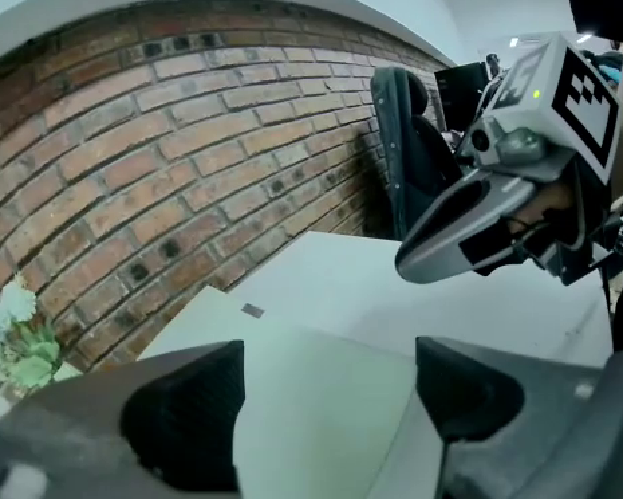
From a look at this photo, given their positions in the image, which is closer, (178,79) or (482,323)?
(482,323)

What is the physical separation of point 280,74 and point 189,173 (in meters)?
0.373

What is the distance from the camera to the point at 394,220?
23.09 inches

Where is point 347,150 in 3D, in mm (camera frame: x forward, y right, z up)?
(650, 123, 344)

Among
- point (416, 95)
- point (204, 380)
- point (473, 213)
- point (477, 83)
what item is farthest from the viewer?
point (477, 83)

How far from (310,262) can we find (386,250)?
159 mm

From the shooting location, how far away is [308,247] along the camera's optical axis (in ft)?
1.593

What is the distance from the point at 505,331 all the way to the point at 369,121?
2.694ft

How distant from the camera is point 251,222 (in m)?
0.475

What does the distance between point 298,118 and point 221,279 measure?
47.1 cm

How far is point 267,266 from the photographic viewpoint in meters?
0.489

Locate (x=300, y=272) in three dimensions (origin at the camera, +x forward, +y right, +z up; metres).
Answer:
(0.408, -0.022, -0.048)

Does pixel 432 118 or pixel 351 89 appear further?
pixel 432 118

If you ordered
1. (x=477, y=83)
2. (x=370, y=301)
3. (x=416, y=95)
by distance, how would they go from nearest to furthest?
(x=370, y=301)
(x=416, y=95)
(x=477, y=83)

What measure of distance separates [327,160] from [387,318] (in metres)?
0.514

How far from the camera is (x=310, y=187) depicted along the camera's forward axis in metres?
0.569

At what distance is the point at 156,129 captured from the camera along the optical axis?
0.313 m

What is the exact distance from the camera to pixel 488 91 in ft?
1.257

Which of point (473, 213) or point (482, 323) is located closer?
point (473, 213)

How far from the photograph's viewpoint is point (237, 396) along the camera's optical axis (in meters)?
0.074

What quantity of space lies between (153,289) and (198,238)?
0.459 feet

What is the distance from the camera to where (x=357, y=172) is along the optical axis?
0.690 meters

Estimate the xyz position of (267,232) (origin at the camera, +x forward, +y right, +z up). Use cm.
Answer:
(50.5, -11.2, 4.1)
